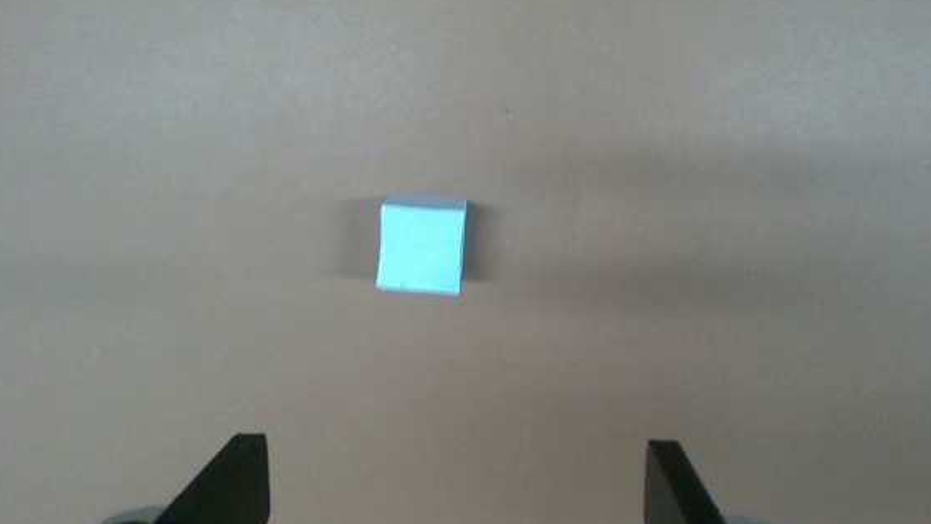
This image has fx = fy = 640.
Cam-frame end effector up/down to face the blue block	Up.
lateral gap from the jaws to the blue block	Left by 45mm.
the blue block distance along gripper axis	292mm.
